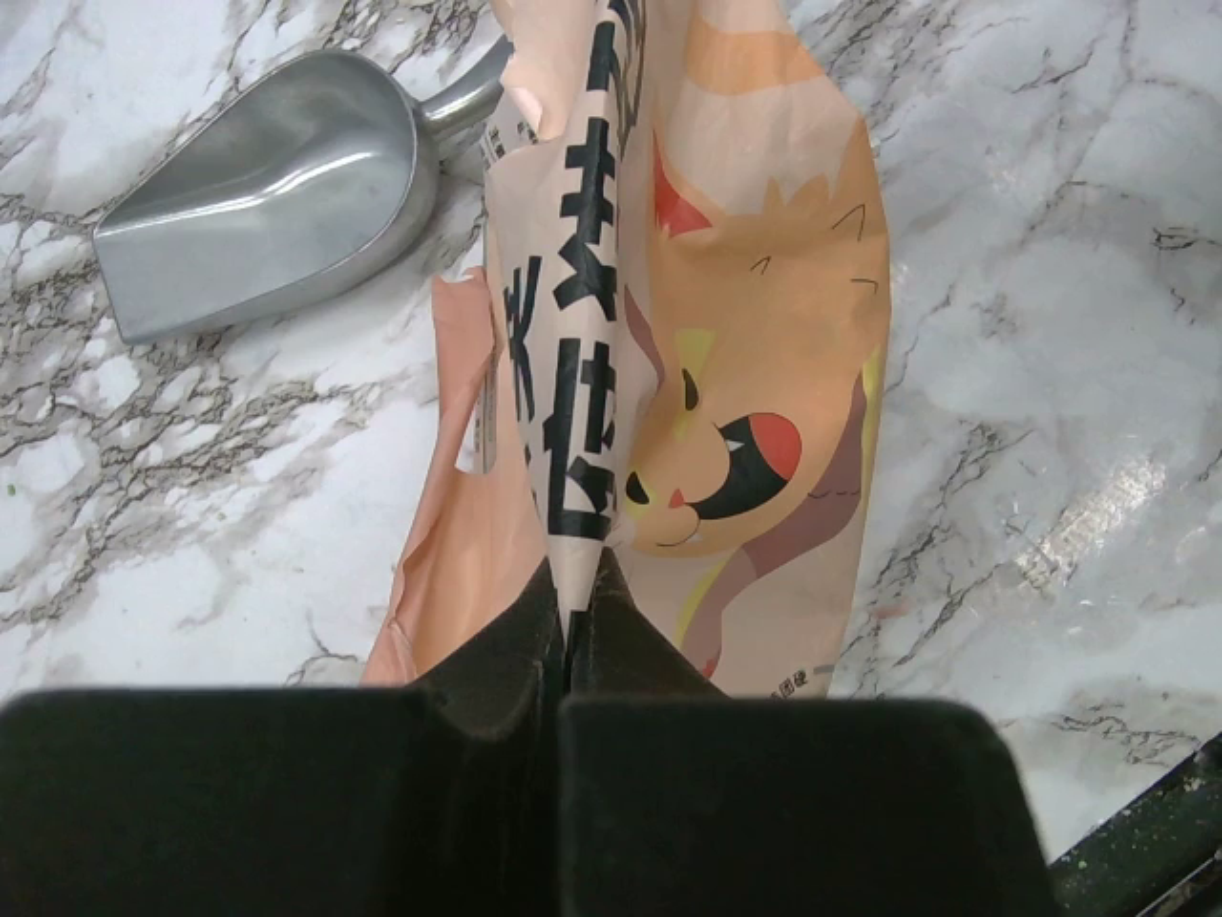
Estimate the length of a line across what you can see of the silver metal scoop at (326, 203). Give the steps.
Physical span ≈ 8.2 cm
Edge pixels: (235, 99), (381, 266)
Span in the image = √((381 − 235)² + (266 − 99)²) = 222 px
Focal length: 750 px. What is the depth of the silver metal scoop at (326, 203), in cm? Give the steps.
Depth = focal length × physical span / span in the image = 750 × 8.2 / 222 = 27.7 cm
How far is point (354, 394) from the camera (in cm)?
29.3
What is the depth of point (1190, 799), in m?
0.239
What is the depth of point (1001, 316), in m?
0.254
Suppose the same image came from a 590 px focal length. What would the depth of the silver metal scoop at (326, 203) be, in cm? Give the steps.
Depth = focal length × physical span / span in the image = 590 × 8.2 / 222 = 21.8 cm
